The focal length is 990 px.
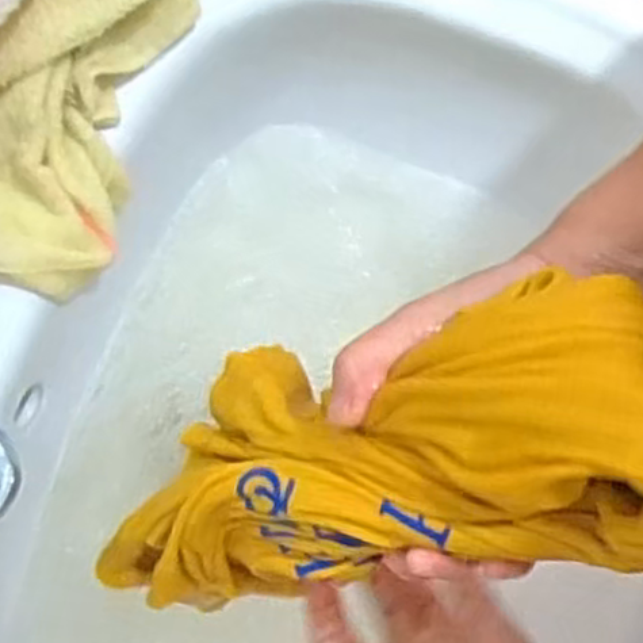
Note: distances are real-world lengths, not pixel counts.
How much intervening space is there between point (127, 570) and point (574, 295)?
21.1 cm

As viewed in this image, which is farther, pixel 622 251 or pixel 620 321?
pixel 622 251

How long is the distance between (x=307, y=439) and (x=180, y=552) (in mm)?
67

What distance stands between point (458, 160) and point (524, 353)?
0.26 metres

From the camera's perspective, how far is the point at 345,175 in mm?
539

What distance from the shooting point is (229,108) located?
0.52 m

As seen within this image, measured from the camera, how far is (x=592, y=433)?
0.852 ft

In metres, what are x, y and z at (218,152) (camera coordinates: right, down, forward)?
(-0.054, -0.091, 0.533)

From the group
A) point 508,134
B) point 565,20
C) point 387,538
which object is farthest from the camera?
point 508,134

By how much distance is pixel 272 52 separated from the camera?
495 millimetres

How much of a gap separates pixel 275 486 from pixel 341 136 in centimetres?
25.2

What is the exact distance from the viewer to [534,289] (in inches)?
11.74

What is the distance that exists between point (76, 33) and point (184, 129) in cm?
11.6

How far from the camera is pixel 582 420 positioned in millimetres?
263

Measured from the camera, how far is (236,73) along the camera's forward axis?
50.5 cm

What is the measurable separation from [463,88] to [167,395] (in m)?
0.22

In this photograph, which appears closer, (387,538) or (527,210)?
(387,538)

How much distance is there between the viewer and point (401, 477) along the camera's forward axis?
0.31m

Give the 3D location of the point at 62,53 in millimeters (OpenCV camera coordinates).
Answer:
(-106, -111, 416)

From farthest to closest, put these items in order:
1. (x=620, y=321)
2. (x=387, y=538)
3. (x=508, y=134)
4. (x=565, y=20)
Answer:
(x=508, y=134) → (x=565, y=20) → (x=387, y=538) → (x=620, y=321)

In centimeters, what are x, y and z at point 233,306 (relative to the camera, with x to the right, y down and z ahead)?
(-4.6, -0.8, 53.0)

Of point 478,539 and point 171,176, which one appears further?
point 171,176

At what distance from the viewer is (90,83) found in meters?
0.43
